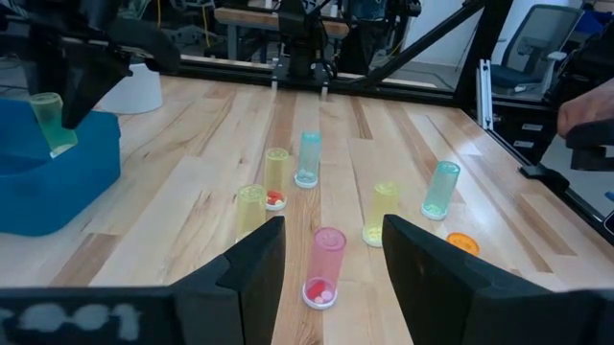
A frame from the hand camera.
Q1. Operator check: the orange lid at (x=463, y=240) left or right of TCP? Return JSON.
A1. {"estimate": "right"}

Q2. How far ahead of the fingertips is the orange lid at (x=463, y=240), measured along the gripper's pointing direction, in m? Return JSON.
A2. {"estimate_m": 0.10}

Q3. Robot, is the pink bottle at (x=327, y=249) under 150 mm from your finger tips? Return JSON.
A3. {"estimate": true}

